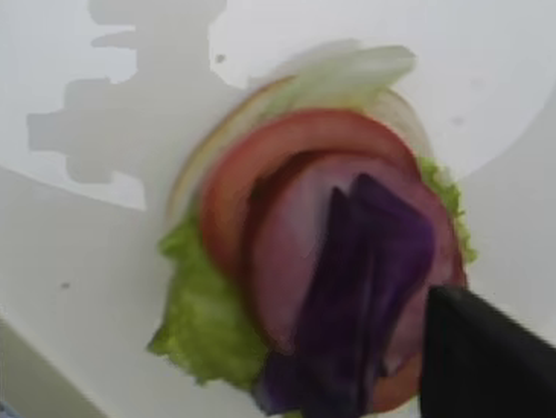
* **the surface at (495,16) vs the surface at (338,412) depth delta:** 0.031 metres
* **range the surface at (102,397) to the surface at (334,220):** 0.105 metres
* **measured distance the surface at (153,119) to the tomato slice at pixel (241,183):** 0.041 metres
